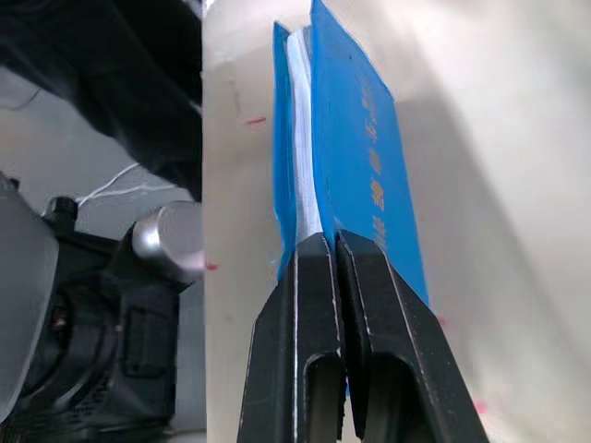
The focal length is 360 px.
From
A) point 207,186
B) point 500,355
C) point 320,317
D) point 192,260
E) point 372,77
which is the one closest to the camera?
point 320,317

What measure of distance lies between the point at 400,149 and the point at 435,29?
0.340ft

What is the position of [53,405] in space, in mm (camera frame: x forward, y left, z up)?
(271, 182, -143)

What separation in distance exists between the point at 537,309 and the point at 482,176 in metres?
0.069

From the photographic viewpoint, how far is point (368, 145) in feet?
0.517

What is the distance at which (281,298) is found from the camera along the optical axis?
0.066 metres

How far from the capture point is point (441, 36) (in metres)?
0.236

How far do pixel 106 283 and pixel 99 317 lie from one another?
4.0cm

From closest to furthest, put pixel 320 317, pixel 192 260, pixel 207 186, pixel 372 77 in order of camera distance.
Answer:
1. pixel 320 317
2. pixel 372 77
3. pixel 207 186
4. pixel 192 260

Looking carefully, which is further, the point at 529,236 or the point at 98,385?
the point at 98,385

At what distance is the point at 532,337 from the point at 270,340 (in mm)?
140

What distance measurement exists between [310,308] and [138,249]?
354mm

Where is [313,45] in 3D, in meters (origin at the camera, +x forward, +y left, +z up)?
(0.141, -0.008, 0.067)

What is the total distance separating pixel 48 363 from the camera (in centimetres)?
25.5

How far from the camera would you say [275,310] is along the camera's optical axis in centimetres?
6.5

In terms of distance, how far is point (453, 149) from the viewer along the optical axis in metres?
0.197

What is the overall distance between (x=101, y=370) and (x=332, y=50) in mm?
283

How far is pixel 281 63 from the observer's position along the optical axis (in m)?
0.141

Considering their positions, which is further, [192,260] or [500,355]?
[192,260]

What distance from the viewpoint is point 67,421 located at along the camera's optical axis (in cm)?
27.8

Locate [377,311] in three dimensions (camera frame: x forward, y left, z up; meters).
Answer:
(0.063, -0.015, -0.016)

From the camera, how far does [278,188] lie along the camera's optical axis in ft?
0.389

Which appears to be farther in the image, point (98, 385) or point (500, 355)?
point (98, 385)
